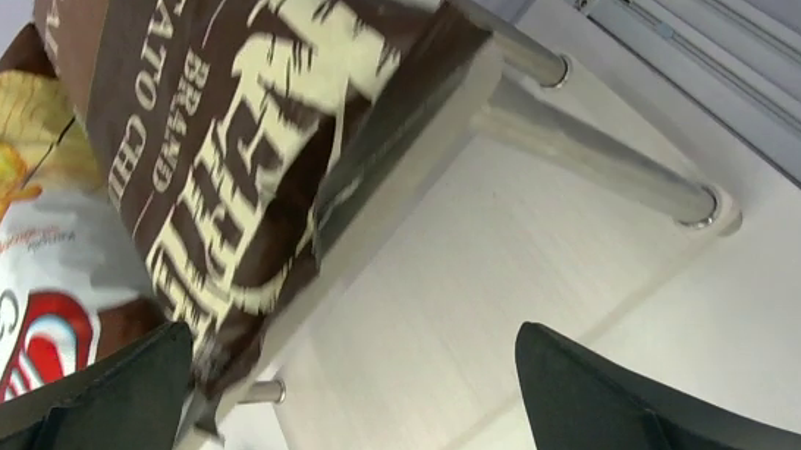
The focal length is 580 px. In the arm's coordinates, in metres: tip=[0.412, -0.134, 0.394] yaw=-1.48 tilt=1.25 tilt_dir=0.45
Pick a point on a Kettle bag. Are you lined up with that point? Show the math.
Kettle bag: at (220, 122)
Where the gripper would land, going straight down: (747, 368)
Offset right in the image ≈ -0.039 m
Offset up in the image ≈ 0.067 m
Image right, in the arm's axes = (cos(yaw), sin(yaw)) = (cos(-1.48), sin(-1.48)) = (0.091, -0.996)
Image up, in the arm's axes = (-sin(yaw), cos(yaw)) = (0.996, 0.091)
Move = offset right × image right + offset up × image up = -0.039 × (0.091, -0.996) + 0.067 × (0.996, 0.091) = (0.063, 0.045) m
Goal = tip + move = (0.412, -0.134) + (0.063, 0.045) = (0.475, -0.089) m
Length of the move = √(0.063² + 0.045²) = 0.077 m
Lined up (within 0.02 m)? 0.077 ≥ 0.02, so no
